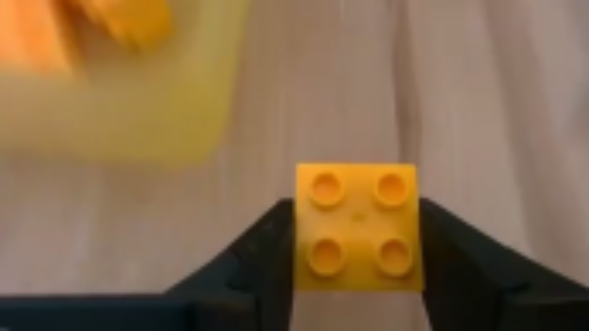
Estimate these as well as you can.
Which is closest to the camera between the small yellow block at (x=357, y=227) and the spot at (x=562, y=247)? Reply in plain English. The small yellow block at (x=357, y=227) sits closer.
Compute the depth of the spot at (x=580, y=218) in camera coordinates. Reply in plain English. 14.5 centimetres from the camera.
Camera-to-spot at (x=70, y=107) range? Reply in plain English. That's 15.8 centimetres.
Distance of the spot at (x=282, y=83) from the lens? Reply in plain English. About 16.5 centimetres from the camera.
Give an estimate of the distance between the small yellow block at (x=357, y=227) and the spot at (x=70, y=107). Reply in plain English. Roughly 13.0 centimetres in a straight line.
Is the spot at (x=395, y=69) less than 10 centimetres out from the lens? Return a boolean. false
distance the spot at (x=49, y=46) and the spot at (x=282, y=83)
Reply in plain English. approx 9.0 centimetres
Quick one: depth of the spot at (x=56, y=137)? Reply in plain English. I'd say 15.3 centimetres.
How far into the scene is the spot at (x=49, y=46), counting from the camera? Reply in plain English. 14.6 centimetres or so.
